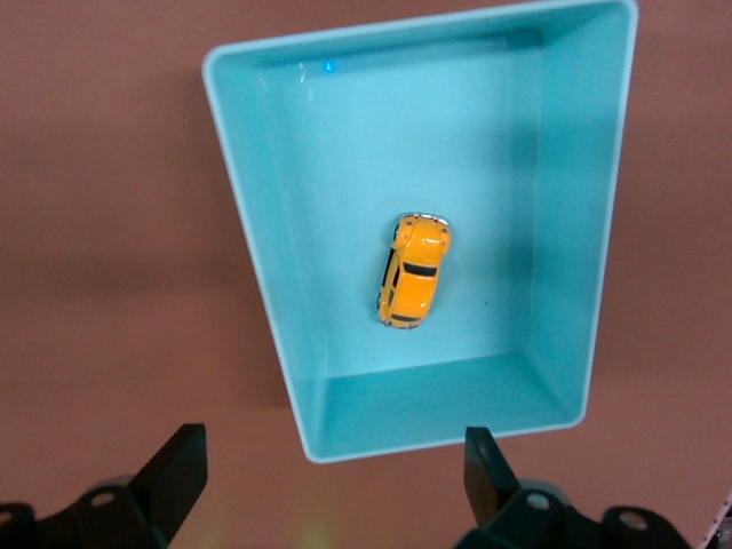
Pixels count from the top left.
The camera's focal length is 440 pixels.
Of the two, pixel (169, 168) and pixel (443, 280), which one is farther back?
Pixel (443, 280)
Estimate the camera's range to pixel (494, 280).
Around 42.5 centimetres
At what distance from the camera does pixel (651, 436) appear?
Around 53.4 centimetres
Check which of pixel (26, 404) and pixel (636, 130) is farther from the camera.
Pixel (26, 404)
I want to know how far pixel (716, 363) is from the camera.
Around 49.1 centimetres
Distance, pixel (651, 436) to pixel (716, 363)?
Around 11.6 centimetres
